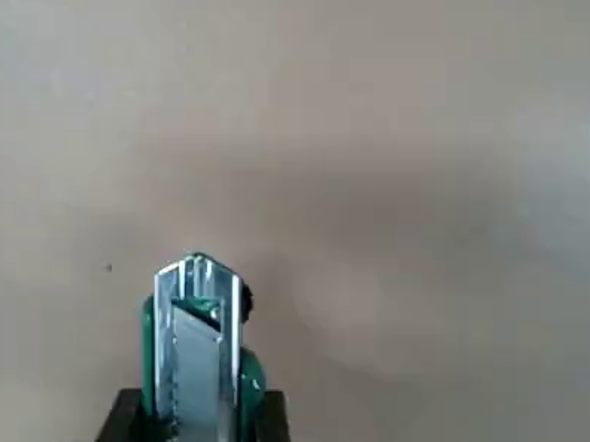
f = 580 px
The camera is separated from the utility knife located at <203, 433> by 139 mm.
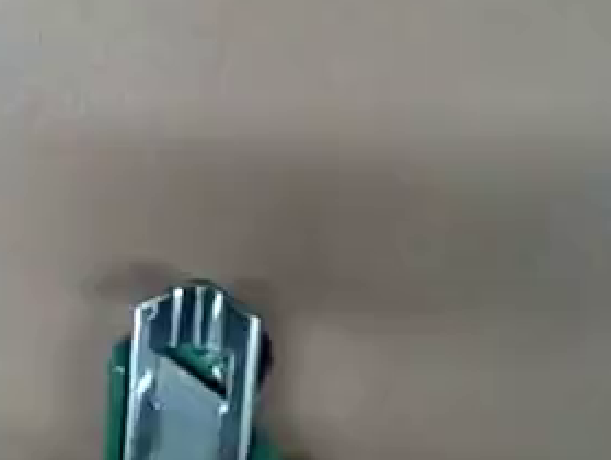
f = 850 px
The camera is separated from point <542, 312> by 155 mm.
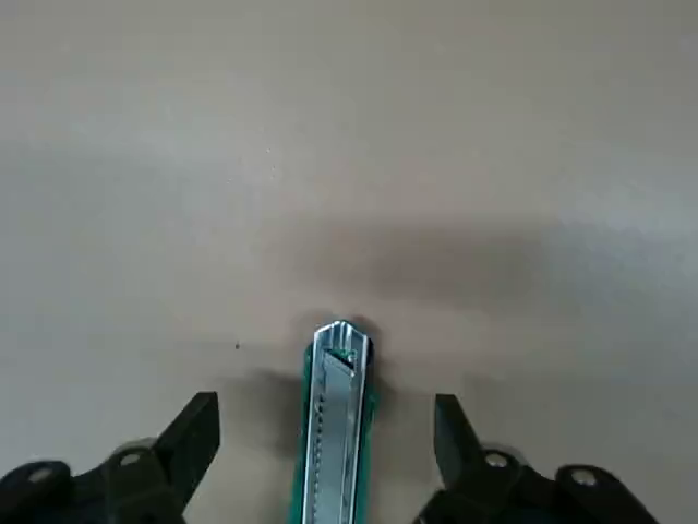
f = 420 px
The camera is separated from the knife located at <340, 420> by 165 mm.
